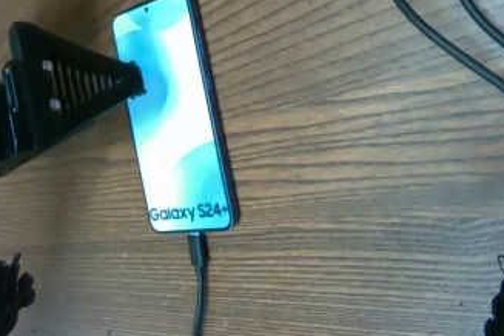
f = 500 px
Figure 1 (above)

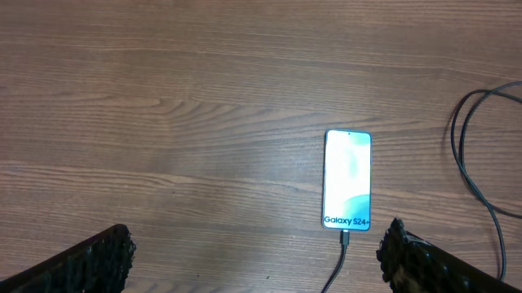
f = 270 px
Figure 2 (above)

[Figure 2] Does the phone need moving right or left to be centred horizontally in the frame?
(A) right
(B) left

(B)

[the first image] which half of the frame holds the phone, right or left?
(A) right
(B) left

(B)

